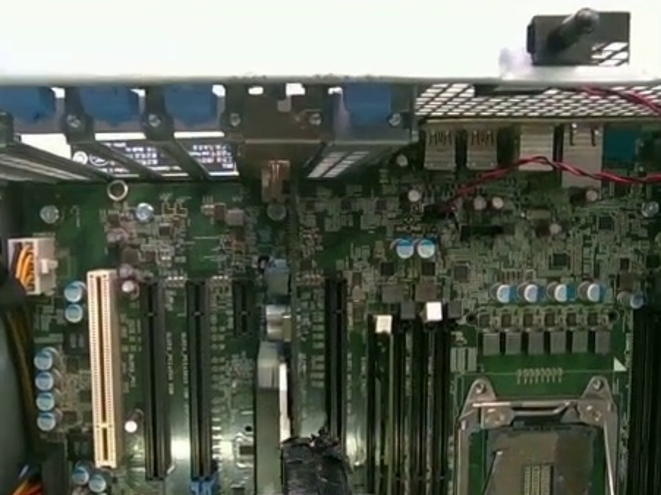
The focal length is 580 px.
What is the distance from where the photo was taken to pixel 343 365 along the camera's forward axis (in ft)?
0.850

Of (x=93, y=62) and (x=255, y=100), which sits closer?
(x=93, y=62)

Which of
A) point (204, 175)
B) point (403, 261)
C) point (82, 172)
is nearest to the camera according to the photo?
point (82, 172)

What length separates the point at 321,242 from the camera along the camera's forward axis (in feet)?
0.850

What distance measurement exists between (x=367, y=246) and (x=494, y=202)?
0.058 m

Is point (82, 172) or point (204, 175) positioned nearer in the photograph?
point (82, 172)

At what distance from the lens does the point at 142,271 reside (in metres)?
0.250

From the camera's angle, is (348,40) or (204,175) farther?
(204,175)

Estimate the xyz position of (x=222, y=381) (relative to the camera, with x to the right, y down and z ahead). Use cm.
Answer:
(-4.9, 6.1, 25.5)

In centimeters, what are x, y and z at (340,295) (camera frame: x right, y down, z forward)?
(0.4, 2.1, 25.9)

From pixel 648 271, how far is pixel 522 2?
20.7cm

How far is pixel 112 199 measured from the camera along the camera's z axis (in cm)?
24.7

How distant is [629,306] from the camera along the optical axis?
0.272 metres

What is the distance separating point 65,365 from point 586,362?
0.239m

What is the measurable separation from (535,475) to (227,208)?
0.620ft

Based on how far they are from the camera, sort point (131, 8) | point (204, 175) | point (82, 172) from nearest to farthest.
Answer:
point (131, 8), point (82, 172), point (204, 175)

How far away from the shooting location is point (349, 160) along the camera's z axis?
0.189m

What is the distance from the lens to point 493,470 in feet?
0.884

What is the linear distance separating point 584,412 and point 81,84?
25.6cm

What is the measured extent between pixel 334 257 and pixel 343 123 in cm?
11.6

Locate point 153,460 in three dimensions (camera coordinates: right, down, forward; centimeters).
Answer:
(-8.0, 9.6, 24.9)

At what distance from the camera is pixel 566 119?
233mm

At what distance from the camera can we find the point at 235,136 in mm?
147
